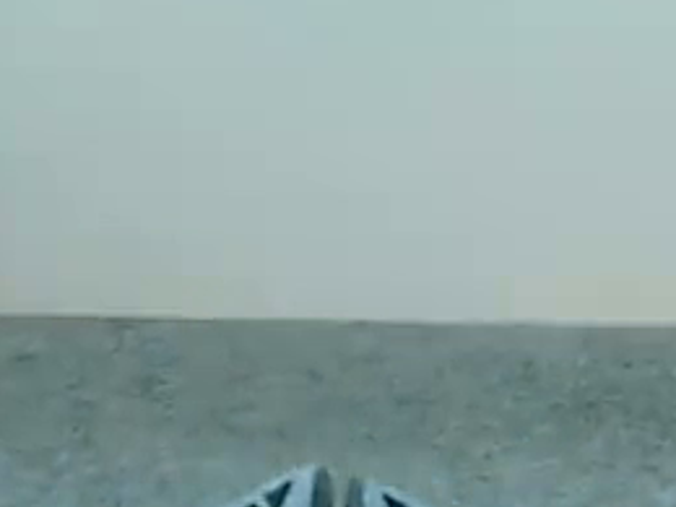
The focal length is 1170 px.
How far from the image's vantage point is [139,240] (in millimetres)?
522

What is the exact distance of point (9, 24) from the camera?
490 millimetres

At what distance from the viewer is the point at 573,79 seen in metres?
0.444

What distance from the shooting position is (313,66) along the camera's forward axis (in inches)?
18.40

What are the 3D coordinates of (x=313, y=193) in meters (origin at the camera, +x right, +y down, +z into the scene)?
(-0.010, -0.025, 0.492)

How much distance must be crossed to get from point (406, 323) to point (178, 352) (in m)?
0.098

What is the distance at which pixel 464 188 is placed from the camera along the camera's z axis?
1.559ft

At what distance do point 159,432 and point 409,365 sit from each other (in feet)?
0.331

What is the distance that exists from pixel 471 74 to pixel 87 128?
166 millimetres

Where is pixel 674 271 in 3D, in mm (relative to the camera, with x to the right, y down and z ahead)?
(137, 7, 467)

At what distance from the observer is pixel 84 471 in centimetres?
41.9

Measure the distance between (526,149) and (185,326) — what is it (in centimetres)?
17.1

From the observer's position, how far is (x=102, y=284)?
1.757 ft

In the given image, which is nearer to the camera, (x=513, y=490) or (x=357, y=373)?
(x=513, y=490)

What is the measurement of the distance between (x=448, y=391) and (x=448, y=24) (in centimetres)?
14.0

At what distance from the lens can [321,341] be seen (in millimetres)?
494

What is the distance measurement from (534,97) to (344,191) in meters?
0.089

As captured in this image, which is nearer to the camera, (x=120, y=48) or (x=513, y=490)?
(x=513, y=490)

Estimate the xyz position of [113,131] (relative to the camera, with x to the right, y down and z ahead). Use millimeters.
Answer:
(-94, -51, 501)

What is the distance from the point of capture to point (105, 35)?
1.583 ft

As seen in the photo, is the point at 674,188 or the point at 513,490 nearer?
the point at 513,490
